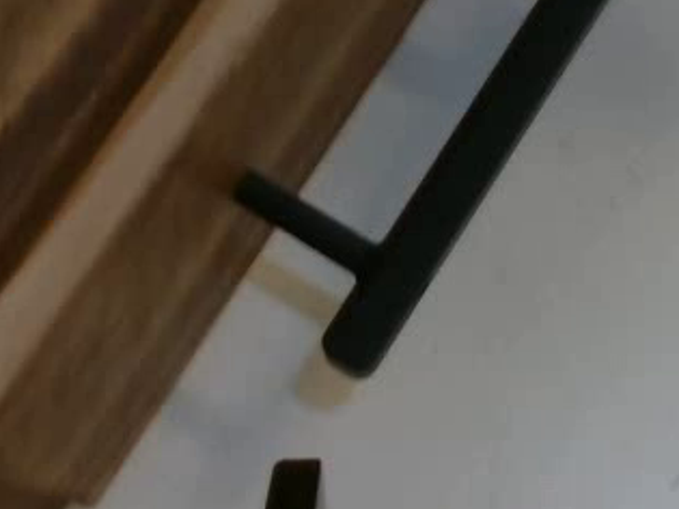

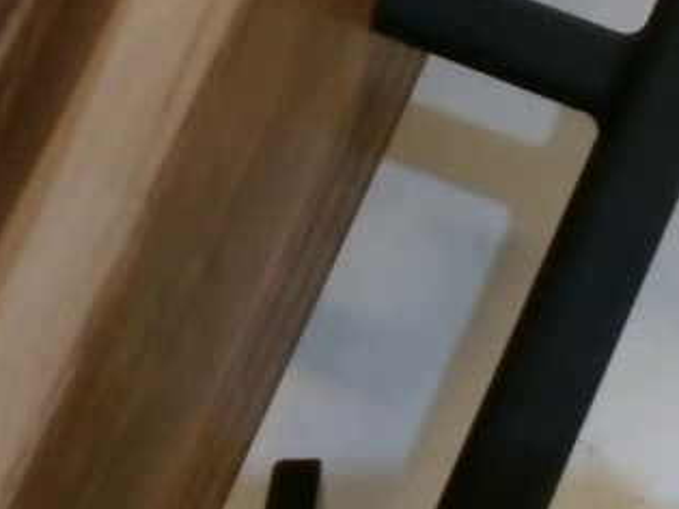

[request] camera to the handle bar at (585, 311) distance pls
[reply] Its depth is about 19.5 cm.
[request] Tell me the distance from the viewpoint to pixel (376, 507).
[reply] 26.5 cm, roughly.
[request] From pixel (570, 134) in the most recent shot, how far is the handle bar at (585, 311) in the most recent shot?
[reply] 9.0 cm or so.
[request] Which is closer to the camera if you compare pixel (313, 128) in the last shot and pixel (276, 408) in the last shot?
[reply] Pixel (313, 128) in the last shot is nearer the lens.
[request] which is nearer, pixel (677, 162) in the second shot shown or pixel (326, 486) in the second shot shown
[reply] Going with pixel (677, 162) in the second shot shown.
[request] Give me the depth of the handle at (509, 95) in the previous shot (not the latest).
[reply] Approximately 34.3 cm.
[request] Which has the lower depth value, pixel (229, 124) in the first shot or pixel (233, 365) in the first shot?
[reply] Looks like pixel (229, 124) in the first shot.
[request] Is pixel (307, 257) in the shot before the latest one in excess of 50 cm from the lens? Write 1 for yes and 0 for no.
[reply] 0
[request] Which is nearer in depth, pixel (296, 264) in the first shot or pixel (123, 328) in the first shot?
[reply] Pixel (123, 328) in the first shot sits closer.
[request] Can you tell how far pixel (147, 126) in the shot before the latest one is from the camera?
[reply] Depth: 29.2 cm.
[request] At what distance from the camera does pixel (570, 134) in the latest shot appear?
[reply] Roughly 27.8 cm from the viewpoint.
